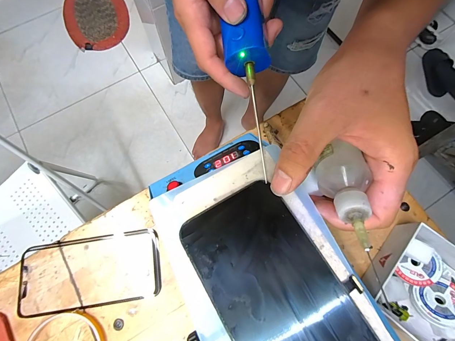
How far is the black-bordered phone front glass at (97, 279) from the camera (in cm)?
29.4
